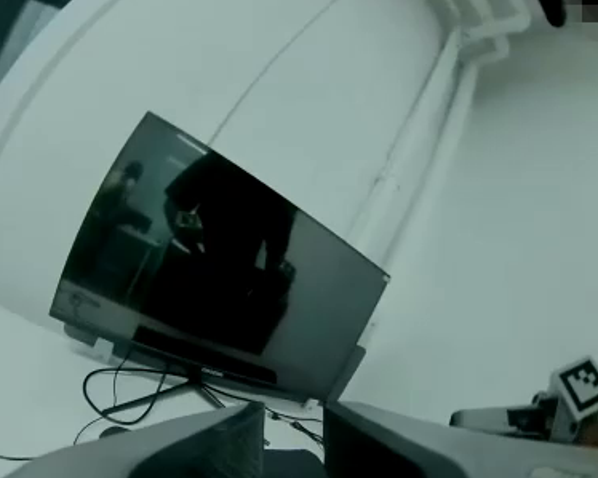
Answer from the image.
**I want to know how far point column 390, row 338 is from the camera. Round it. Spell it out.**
ninety-five centimetres

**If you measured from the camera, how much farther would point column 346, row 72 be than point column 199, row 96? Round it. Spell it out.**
twenty-one centimetres

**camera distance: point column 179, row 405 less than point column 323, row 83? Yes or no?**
yes

